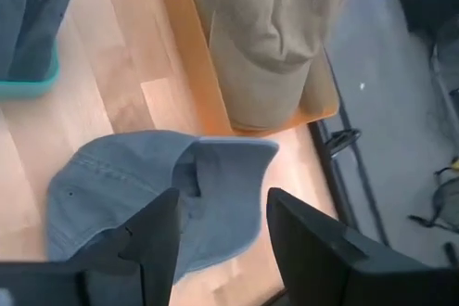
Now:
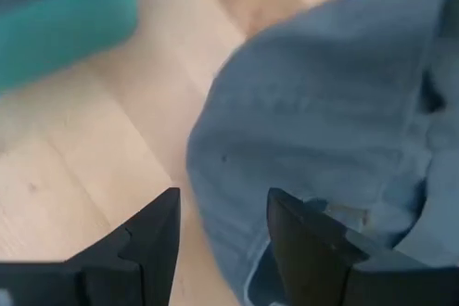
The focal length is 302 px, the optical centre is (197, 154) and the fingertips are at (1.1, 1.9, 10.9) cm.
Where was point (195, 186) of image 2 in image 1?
[48, 206]
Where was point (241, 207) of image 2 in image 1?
[73, 227]
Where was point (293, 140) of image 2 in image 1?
[112, 197]
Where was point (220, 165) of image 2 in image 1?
[67, 197]
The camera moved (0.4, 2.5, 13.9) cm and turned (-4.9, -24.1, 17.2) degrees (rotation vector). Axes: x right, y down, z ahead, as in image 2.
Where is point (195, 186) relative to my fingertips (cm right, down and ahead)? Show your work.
Match in image 1: (48, 206)
Lens distortion: small
Without the rotation = (48, 206) rotated by (4.9, 24.1, -17.2) degrees = (200, 195)
Parallax in y = 195 − 186 = 9 px, too small to triangulate
Depth ≈ 17.2 cm
Right of the camera = (x − centre x) × depth ÷ focal length = (195 − 197) × 17.2 ÷ 302 = -0.1 cm
Down from the camera = (y − centre y) × depth ÷ focal length = (186 − 154) × 17.2 ÷ 302 = 1.8 cm
From the fingertips = (right, down, depth) − fingertips = (-0.1, 1.8, 17.2) − (1.1, 1.9, 10.9) = (-1.2, -0.1, 6.3) cm
Would the fingertips close on that exact spot? no
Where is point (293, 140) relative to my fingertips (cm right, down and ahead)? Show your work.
Match in image 1: (112, 197)
Lens distortion: small
Without the rotation = (112, 197) rotated by (4.9, 24.1, -17.2) degrees = (252, 174)
Parallax in x = 252 − 293 = -41 px
Pixels from centre = 252 − 197 = 55 px
Depth = (focal length × move right − pixels from centre × move ahead) ÷ parallax = (302 × 0.4 − 55 × 13.9) ÷ (-41) = (120.8 − 764.5) ÷ (-41) = -643.7 ÷ (-41) = 15.7 cm
Right of the camera = (x − centre x) × depth ÷ focal length = (293 − 197) × 15.7 ÷ 302 = 5.0 cm
Down from the camera = (y − centre y) × depth ÷ focal length = (140 − 154) × 15.7 ÷ 302 = -0.7 cm
From the fingertips = (right, down, depth) − fingertips = (5.0, -0.7, 15.7) − (1.1, 1.9, 10.9) = (3.9, -2.6, 4.8) cm
Would the fingertips close on that exact spot? no
